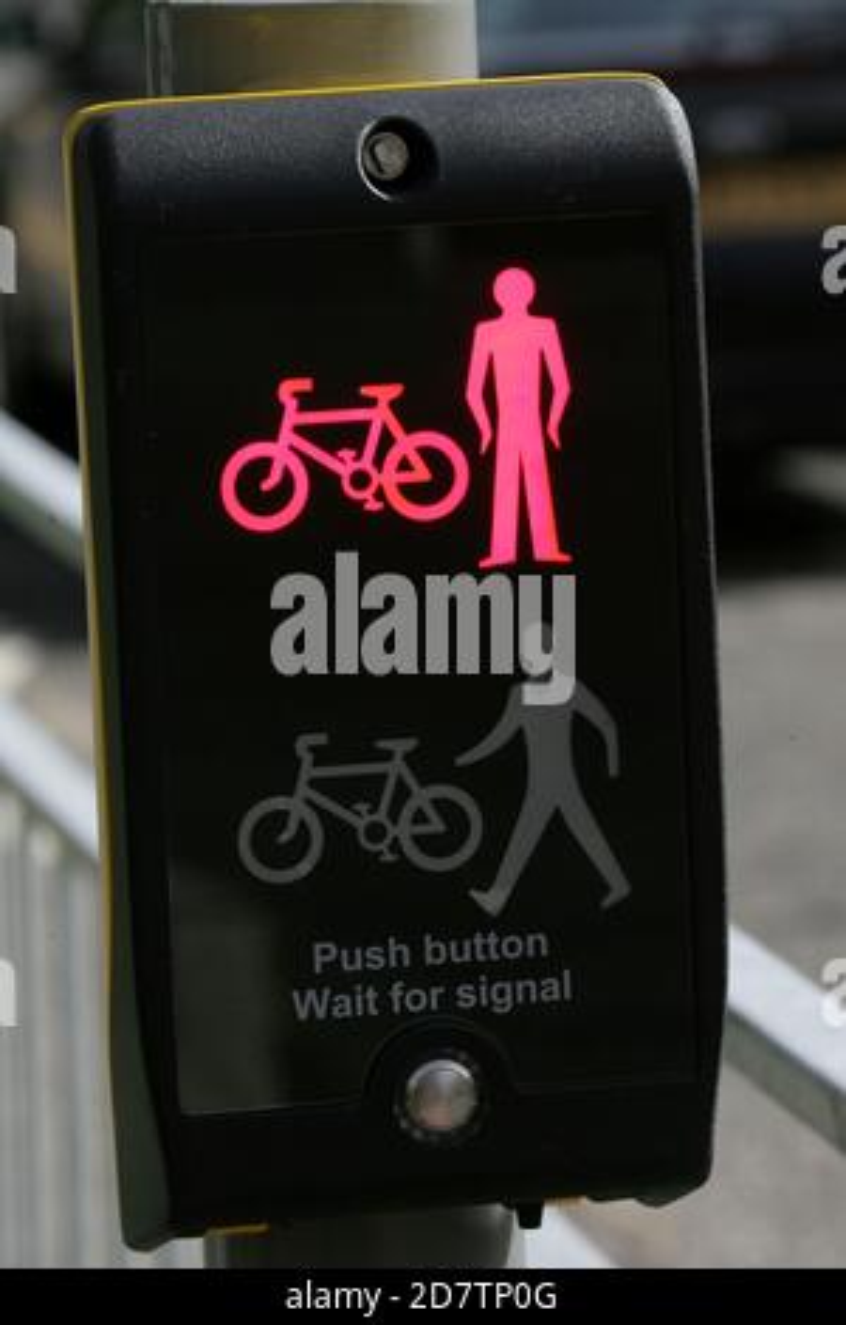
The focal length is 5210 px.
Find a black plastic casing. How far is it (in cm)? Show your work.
Pixel: (289, 195)
Edges: (373, 94), (373, 1202)
Size in the image = 1202 - 94 = 1108 px
Real size ~ 27.0 cm
Depth = focal length * real size / size in the image = 5210 * 27.0 / 1108 = 127.0 cm
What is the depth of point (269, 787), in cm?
126.8
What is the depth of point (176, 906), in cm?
127.7
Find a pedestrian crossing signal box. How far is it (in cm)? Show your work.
Pixel: (399, 644)
Edges: (390, 94), (415, 1202)
Size in the image = sqrt((415 - 390)**2 + (1202 - 94)**2) = 1108 px
Real size ~ 27.0 cm
Depth = focal length * real size / size in the image = 5210 * 27.0 / 1108 = 127.0 cm
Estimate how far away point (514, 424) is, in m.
1.259
